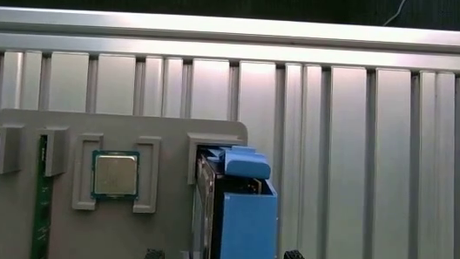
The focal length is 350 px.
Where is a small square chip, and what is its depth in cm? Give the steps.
Pixel: (115, 174)
Endpoints: (114, 197), (115, 150)
Size in pixels = √((115 - 114)² + (197 - 150)²) = 47 px
Physical size ≈ 3.5 cm
Depth = focal length × physical size / size in pixels = 350 × 3.5 / 47 = 26.1 cm
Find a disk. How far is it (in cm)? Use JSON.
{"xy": [246, 221], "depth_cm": 12.9}
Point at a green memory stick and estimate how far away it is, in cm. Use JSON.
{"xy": [36, 221], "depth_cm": 25.2}
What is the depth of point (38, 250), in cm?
25.6
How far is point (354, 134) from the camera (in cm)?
29.3
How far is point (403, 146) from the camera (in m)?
0.293
